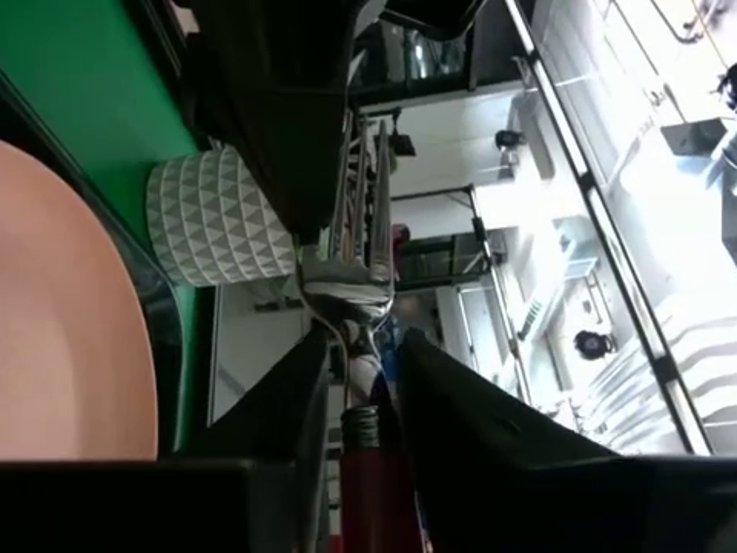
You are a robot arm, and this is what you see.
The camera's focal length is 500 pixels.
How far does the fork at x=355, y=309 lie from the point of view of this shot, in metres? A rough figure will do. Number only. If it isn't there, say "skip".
0.1

